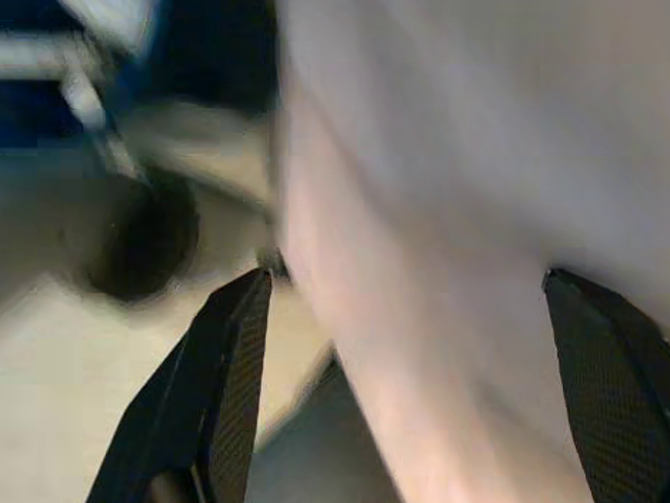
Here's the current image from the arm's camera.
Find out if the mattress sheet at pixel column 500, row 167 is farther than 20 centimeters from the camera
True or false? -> false
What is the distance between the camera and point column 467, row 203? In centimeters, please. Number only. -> 11.1
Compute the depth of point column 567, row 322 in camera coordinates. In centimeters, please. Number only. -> 9.4
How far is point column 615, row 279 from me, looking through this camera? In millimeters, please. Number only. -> 93
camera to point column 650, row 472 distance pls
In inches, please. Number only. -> 2.8
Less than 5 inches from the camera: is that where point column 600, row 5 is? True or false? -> true
